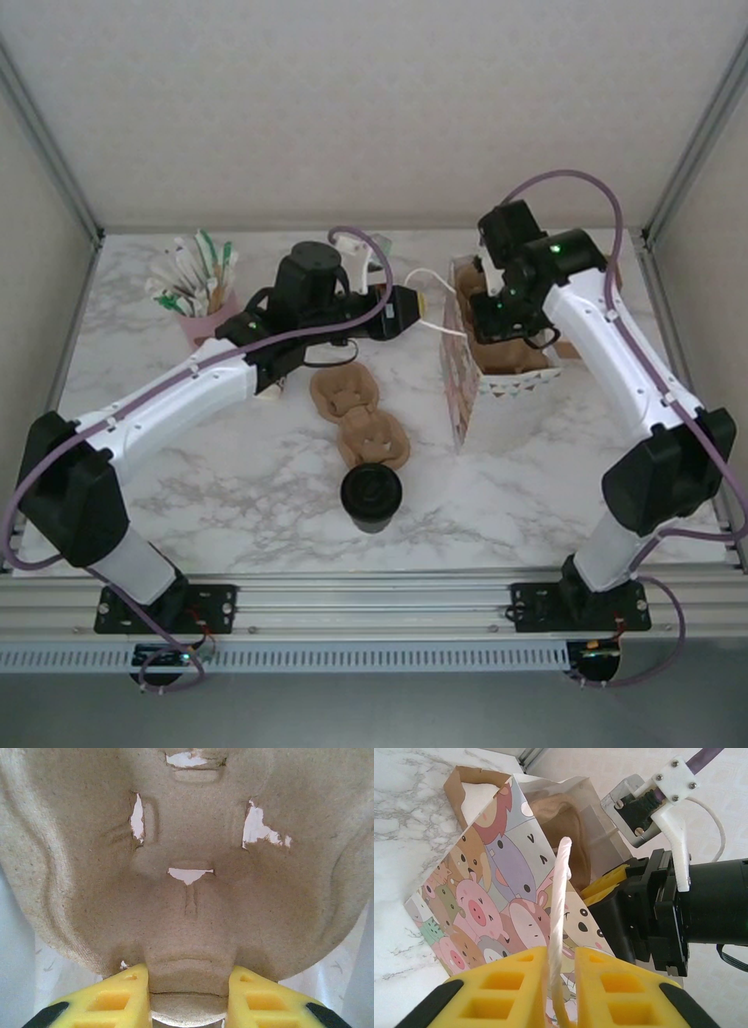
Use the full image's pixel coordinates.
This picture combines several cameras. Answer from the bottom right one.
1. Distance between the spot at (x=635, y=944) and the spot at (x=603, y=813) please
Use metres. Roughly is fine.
0.13 m
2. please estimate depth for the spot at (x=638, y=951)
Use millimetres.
168 mm
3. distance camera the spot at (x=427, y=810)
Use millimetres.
387 mm
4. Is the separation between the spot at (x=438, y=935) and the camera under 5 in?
no
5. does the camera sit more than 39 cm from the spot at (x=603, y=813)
no
